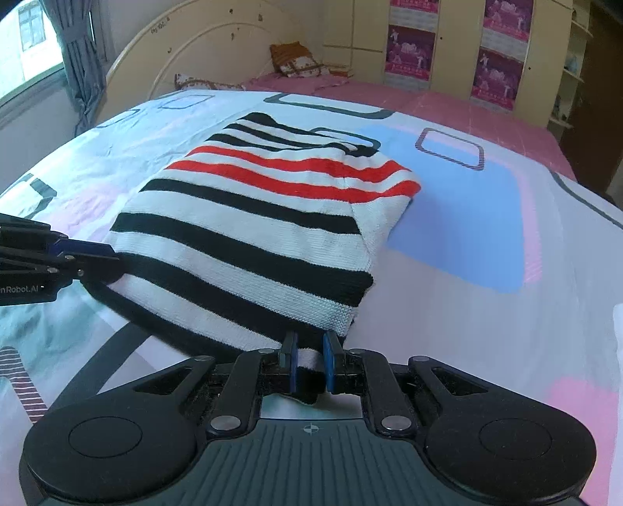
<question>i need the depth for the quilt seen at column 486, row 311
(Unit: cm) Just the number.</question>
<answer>19.3</answer>
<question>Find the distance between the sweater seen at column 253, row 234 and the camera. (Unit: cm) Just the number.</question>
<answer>21.5</answer>
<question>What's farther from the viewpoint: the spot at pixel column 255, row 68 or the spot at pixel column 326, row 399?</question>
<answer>spot at pixel column 255, row 68</answer>
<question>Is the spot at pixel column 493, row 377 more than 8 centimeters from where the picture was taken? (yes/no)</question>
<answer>yes</answer>
